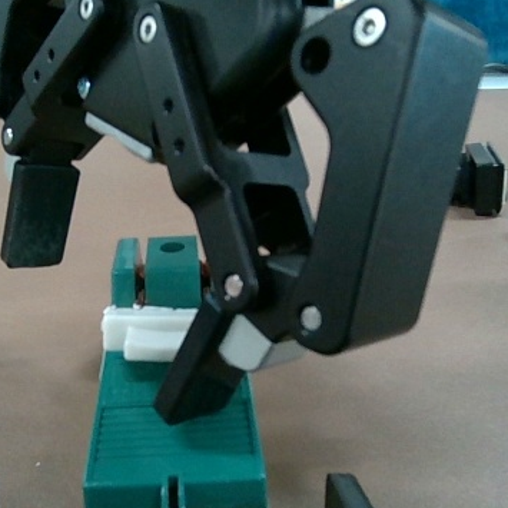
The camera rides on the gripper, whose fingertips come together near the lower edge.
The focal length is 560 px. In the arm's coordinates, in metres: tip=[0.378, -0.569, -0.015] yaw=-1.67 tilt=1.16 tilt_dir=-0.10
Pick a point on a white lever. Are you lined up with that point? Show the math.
White lever: at (140, 336)
Going straight down, the gripper lands at: (159, 504)
Gap right in the image ≈ -0.002 m
Gap up in the image ≈ 0.015 m
Image right, in the arm's axes = (cos(yaw), sin(yaw)) = (cos(-1.67), sin(-1.67)) = (-0.099, -0.995)
Image up, in the arm's axes = (-sin(yaw), cos(yaw)) = (0.995, -0.099)
Move = gap right · image right + gap up · image up = -0.002 · (-0.099, -0.995) + 0.015 · (0.995, -0.099) = (0.015, 0.001) m
New position = tip + move = (0.378, -0.569) + (0.015, 0.001) = (0.393, -0.568) m
Distance to move = √(0.015² + 0.001²) = 0.015 m
Lined up (within 0.02 m)? 0.015 < 0.02, so yes
